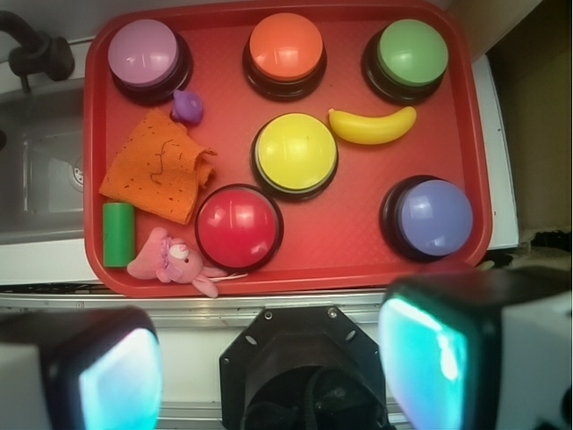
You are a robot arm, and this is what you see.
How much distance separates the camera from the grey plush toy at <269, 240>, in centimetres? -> I can't answer that: there isn't a grey plush toy in the photo.
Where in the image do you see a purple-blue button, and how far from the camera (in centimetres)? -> <433, 216>, 26.6 centimeters
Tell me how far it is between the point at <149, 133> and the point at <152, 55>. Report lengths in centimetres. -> It comes to 7.8 centimeters.
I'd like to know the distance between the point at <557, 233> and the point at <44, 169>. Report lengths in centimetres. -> I'd say 54.7 centimeters.
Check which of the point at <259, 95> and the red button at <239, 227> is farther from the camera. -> The more distant is the point at <259, 95>.
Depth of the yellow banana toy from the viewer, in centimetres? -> It's 28.2 centimeters away.
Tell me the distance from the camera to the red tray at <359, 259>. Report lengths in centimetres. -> Estimated at 29.6 centimeters.
